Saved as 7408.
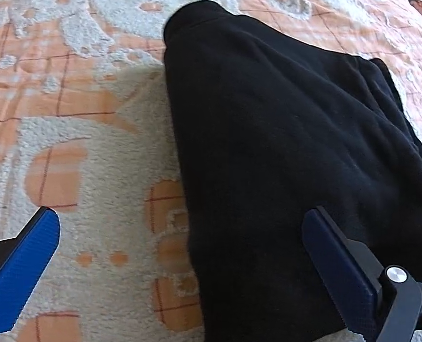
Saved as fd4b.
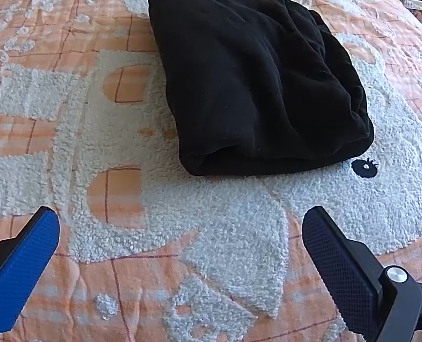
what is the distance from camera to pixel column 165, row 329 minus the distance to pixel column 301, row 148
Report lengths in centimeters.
-5.6

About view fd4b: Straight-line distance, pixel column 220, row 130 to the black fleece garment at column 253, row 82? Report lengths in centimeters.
6.1

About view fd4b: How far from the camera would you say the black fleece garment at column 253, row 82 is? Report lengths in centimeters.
23.9

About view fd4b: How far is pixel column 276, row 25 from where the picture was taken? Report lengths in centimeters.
28.1

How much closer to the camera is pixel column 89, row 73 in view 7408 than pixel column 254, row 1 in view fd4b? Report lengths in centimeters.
6.5

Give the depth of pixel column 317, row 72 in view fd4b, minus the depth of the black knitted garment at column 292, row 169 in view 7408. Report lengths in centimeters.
9.4

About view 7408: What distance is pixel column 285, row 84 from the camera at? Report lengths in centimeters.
18.7

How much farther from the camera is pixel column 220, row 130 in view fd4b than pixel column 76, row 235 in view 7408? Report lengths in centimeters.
3.0

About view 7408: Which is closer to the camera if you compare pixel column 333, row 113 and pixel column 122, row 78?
pixel column 333, row 113

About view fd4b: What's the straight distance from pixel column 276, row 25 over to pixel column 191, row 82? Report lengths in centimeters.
13.1

